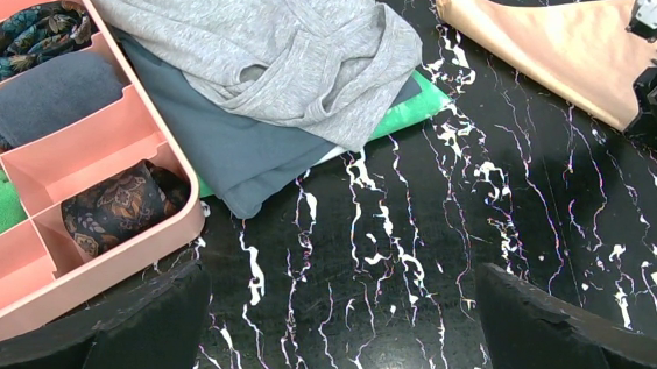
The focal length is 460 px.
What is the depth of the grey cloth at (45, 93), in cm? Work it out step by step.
True size ≈ 4.8 cm
Edge pixels: (33, 69), (62, 127)
Size in pixels = √((62 - 33)² + (127 - 69)²) = 65 px
Depth = focal length × true size / size in pixels = 460 × 4.8 / 65 = 34.0 cm
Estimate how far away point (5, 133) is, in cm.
34.3
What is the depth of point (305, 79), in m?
0.403
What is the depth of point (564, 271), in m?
0.434
